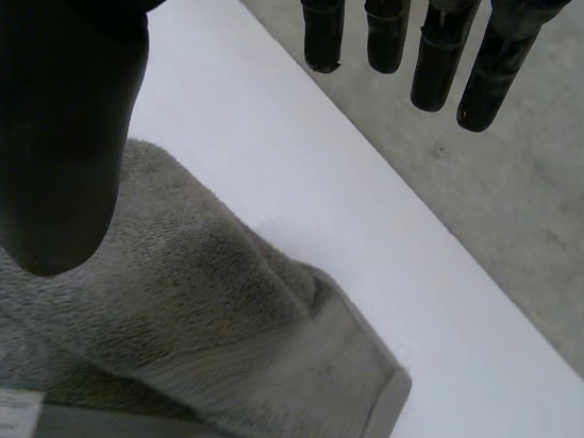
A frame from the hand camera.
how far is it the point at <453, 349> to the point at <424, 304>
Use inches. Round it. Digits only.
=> 2
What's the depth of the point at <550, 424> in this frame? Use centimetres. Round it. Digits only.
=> 46
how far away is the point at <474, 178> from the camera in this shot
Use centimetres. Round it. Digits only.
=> 62
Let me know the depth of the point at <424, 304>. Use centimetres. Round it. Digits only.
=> 47
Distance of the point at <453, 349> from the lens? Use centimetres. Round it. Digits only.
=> 44
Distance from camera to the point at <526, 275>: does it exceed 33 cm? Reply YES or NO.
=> YES.
